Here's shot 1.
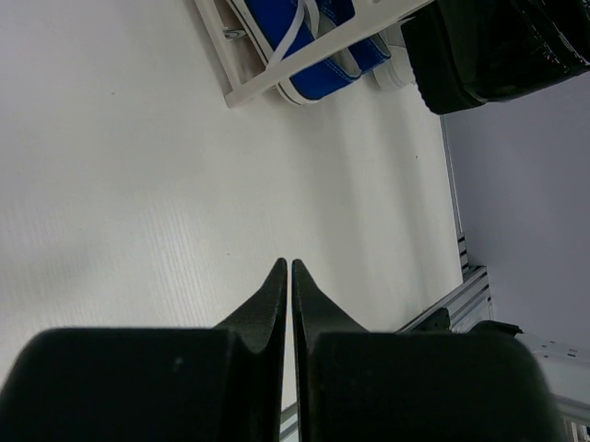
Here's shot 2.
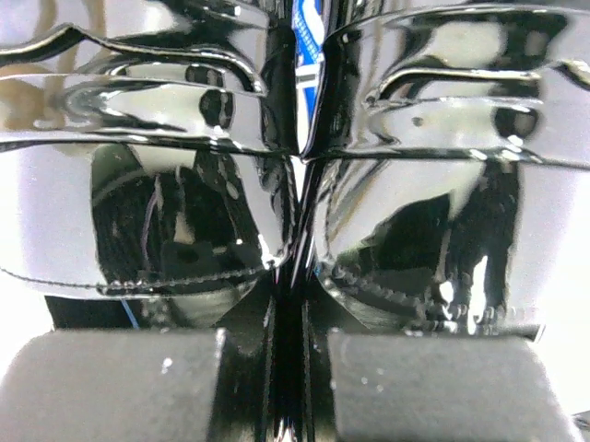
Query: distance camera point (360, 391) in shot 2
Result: Roughly 3.2 centimeters from the viewpoint.
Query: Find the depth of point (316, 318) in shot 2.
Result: Depth: 8.7 centimeters.
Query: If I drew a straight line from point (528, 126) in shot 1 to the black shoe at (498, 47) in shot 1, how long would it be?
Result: About 54.6 centimeters apart.
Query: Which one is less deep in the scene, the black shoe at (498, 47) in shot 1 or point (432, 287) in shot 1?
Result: The black shoe at (498, 47) in shot 1 is nearer.
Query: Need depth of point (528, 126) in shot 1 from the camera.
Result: That's 69.4 centimeters.
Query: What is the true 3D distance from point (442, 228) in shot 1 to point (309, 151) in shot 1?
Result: 36.8 centimeters
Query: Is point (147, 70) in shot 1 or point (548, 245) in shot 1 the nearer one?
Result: Pretty sure it's point (147, 70) in shot 1.
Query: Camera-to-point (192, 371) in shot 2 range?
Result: It's roughly 3.2 centimeters from the lens.
